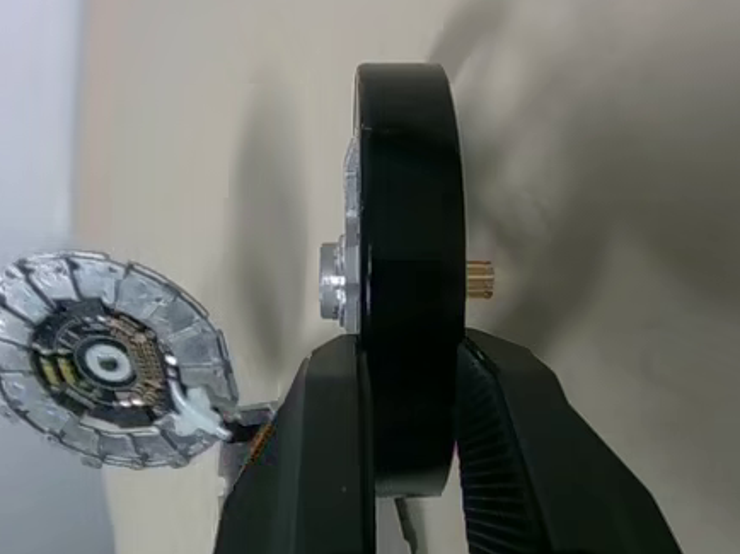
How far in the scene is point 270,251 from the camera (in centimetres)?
26.8

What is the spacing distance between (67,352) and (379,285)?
0.579ft

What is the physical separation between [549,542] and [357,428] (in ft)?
0.070

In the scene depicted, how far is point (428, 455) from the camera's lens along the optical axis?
0.302 feet

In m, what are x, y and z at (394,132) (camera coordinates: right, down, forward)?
(0.003, -0.019, 0.091)

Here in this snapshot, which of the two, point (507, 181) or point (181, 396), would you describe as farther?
point (181, 396)

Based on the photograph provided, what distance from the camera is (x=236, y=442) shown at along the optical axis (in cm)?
23.5

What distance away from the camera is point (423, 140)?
9.1 centimetres

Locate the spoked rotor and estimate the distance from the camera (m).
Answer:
[403, 294], 0.085 m

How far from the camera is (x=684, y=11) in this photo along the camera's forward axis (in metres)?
0.106

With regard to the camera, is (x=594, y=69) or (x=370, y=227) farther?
(x=594, y=69)

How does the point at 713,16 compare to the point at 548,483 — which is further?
the point at 713,16

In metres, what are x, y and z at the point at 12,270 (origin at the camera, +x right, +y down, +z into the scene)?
(-0.113, -0.002, 0.205)

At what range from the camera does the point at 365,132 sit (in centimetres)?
9.2

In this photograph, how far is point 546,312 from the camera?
0.131 metres

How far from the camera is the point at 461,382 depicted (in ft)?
0.287

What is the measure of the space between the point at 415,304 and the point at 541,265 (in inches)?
2.12
